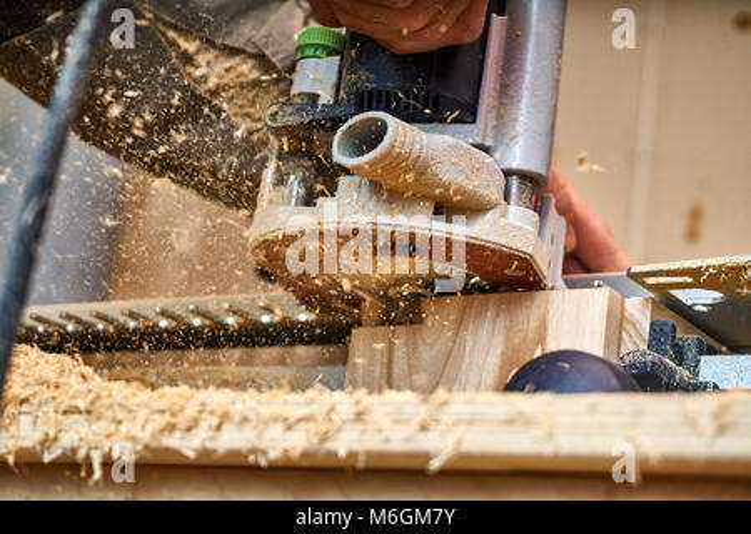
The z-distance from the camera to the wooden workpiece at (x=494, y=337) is 769 mm.
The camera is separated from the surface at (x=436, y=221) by 729 mm.
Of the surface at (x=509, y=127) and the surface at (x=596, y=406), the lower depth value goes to the surface at (x=596, y=406).
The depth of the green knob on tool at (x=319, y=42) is 810 mm.
